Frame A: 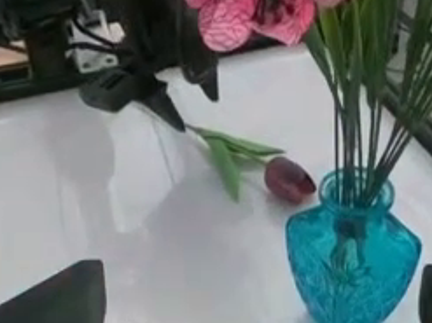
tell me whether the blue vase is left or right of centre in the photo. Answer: right
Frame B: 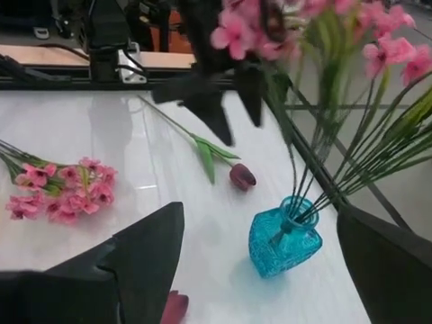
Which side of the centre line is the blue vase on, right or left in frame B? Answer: right
